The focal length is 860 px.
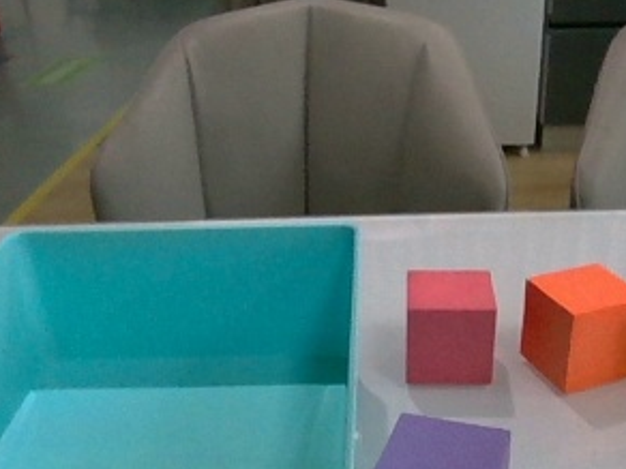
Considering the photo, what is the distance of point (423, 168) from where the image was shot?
39.10 inches

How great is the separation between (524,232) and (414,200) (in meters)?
0.204

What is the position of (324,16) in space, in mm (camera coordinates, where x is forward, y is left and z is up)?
(1062, -16, 258)

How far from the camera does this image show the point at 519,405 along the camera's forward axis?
1.803 ft

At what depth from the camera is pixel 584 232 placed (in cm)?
81.5

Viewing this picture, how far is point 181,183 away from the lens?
1.014 meters

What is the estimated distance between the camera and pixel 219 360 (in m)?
0.607

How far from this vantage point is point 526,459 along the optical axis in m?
0.496

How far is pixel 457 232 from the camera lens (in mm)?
830

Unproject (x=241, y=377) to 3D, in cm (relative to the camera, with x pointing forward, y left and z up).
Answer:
(59.1, 4.9, -10.0)

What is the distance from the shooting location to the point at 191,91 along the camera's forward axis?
3.394 ft

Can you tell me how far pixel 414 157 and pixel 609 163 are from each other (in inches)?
8.67

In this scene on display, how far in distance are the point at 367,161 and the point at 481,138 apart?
0.143 meters

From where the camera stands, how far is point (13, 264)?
0.578 m

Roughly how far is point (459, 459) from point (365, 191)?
662mm

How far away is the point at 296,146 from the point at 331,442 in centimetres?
58.6

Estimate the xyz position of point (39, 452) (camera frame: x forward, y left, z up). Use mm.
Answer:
(523, 168, -135)
